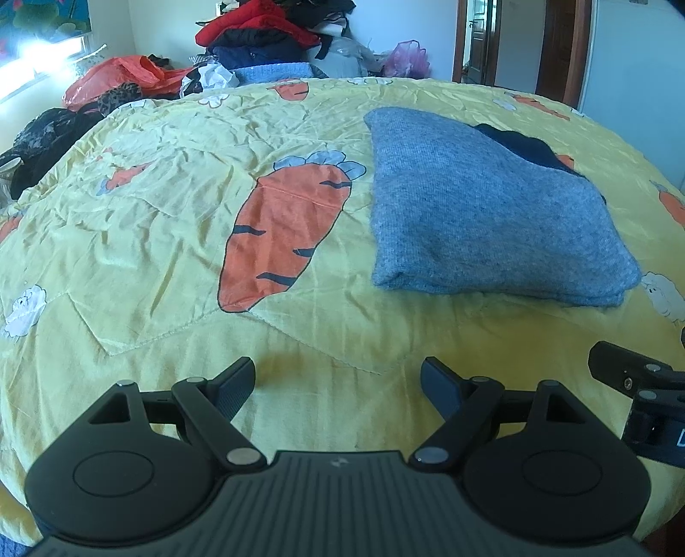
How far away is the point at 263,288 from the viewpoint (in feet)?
0.669

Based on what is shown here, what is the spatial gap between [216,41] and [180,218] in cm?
181.8

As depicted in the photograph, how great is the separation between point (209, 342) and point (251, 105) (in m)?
0.510

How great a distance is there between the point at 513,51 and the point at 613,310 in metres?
4.295

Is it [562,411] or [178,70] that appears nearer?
[562,411]

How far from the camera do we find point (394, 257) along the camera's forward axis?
17.0 centimetres

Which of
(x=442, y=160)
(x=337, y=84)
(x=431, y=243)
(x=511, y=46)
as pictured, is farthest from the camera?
(x=511, y=46)

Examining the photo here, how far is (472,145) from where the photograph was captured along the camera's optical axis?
24.1 cm

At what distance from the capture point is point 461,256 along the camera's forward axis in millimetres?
185

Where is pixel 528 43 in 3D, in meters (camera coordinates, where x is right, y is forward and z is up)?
(2.331, 2.548, 2.959)

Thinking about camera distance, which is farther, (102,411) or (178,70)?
(178,70)

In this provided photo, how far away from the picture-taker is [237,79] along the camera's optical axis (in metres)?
0.824

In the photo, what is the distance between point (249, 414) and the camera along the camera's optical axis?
0.481ft

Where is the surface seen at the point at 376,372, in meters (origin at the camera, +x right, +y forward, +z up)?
(0.020, 0.161, -0.045)

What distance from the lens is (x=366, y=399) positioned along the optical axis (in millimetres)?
151

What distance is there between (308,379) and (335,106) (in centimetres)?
48.3

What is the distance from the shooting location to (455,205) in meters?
0.205

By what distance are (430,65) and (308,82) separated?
75.74 inches

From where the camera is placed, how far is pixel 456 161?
220 mm

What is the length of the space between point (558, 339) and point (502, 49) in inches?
169.98

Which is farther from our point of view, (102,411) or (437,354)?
(437,354)

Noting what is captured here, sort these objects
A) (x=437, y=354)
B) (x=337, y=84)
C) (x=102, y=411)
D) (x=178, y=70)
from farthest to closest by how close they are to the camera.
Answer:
(x=178, y=70), (x=337, y=84), (x=437, y=354), (x=102, y=411)

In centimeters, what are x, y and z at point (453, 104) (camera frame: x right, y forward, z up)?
(21.7, 50.6, 33.9)
